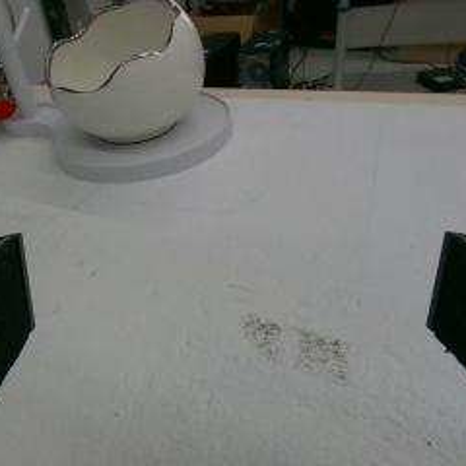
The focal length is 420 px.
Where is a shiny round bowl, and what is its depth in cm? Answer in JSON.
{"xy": [125, 68], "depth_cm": 29.9}
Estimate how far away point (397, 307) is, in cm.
20.7
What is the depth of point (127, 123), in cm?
33.1
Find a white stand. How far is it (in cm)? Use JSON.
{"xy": [98, 160], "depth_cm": 34.6}
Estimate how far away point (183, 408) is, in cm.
18.0
